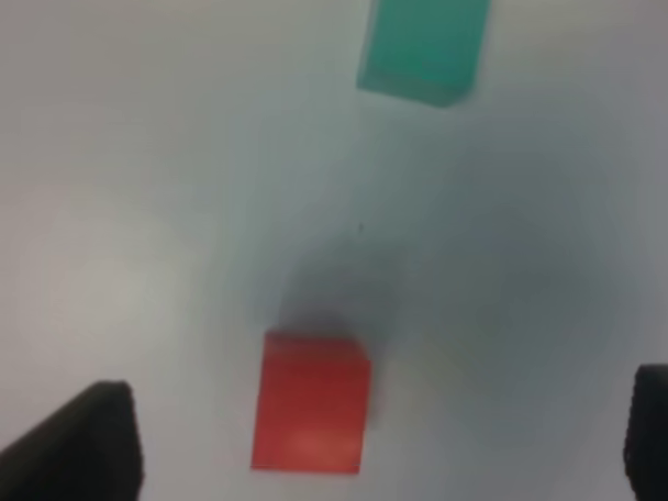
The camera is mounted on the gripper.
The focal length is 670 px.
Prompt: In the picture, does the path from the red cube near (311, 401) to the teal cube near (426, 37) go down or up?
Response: up

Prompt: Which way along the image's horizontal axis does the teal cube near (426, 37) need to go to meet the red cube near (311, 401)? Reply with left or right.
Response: left

